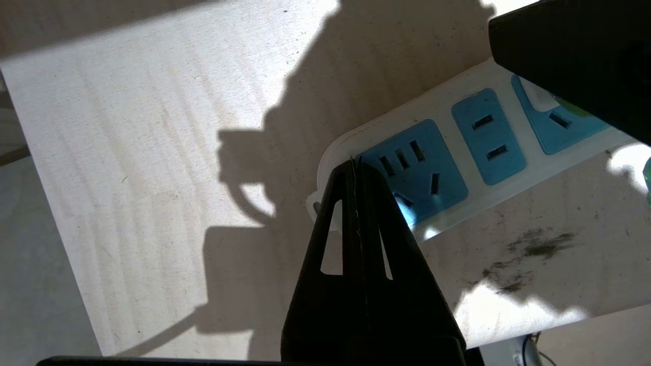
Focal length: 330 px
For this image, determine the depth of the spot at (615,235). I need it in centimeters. 15.7 centimetres
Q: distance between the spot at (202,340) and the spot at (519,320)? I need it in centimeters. 16.7 centimetres
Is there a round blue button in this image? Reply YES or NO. NO
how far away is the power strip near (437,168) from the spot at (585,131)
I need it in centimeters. 5.9 centimetres
